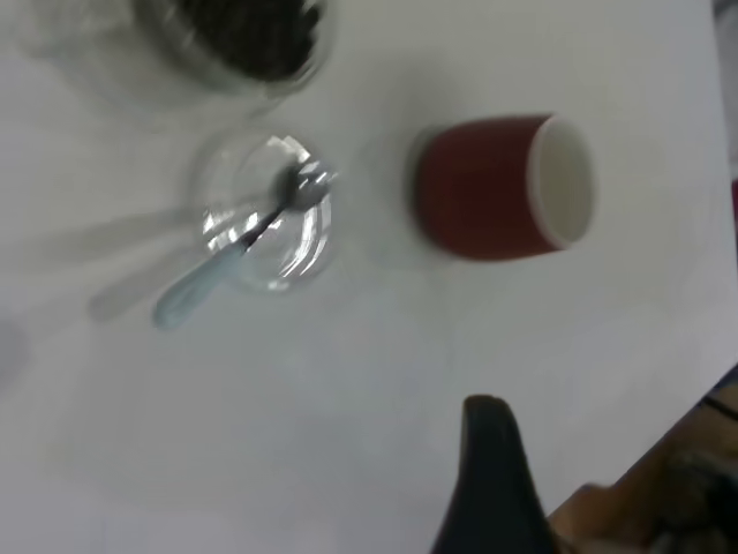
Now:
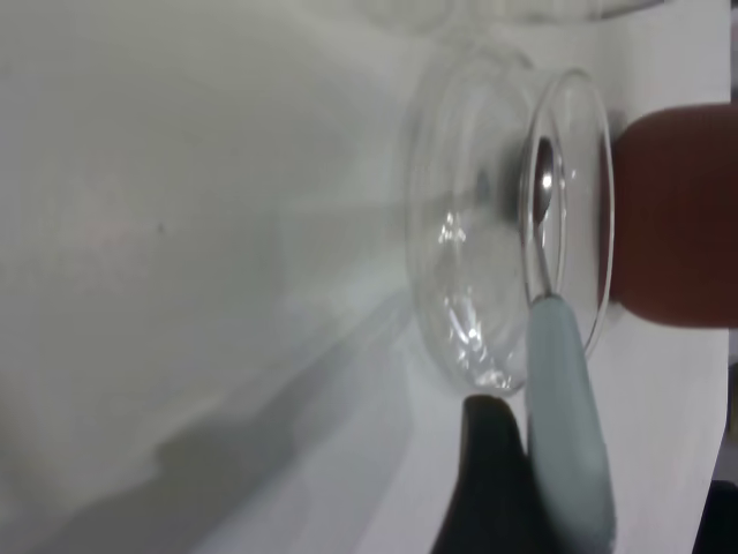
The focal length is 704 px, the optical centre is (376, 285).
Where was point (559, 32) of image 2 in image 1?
[350, 89]
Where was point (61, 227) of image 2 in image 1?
[14, 224]
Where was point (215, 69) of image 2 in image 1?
[74, 164]
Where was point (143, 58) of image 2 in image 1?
[41, 166]
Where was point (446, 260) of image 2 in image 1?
[238, 227]
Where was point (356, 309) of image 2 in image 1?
[167, 250]
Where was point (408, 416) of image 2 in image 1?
[212, 300]
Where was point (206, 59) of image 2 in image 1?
[69, 161]
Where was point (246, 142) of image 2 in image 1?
[92, 187]
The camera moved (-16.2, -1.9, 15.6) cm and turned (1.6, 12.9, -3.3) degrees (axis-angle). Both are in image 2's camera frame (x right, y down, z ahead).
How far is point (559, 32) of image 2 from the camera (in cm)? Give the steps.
Match in image 1: (350, 89)
Lens distortion: small
Without the rotation = (350, 89) rotated by (-1.6, -12.9, 3.3) degrees = (199, 98)
Disparity in x = 199 − 559 = -360 px
Pixels from centre = 199 − 376 = -177 px
Depth = (focal length × move right − pixels from centre × move ahead) / disparity = (704 × (-16.2) − (-177) × 15.6) / (-360) = (-11404.8 − (-2761.2)) / (-360) = -8643.6 / (-360) = 24.0 cm
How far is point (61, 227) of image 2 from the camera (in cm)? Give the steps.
Match in image 1: (14, 224)
Lens distortion: small
Without the rotation = (14, 224) rotated by (-1.6, -12.9, 3.3) degrees = (-211, 207)
Disparity in x = -211 − 61 = -272 px
Pixels from centre = -211 − 376 = -587 px
Depth = (focal length × move right − pixels from centre × move ahead) / disparity = (704 × (-16.2) − (-587) × 15.6) / (-272) = (-11404.8 − (-9157.2)) / (-272) = -2247.6 / (-272) = 8.3 cm
